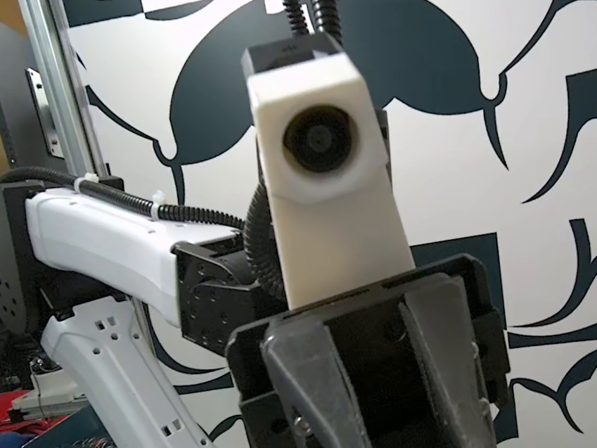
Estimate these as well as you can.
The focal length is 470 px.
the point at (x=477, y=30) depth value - 60.3 cm
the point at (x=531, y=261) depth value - 60.6 cm
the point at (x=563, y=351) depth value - 60.2 cm
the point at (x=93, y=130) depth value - 79.0 cm
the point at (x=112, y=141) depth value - 78.2 cm
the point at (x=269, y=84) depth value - 14.4 cm
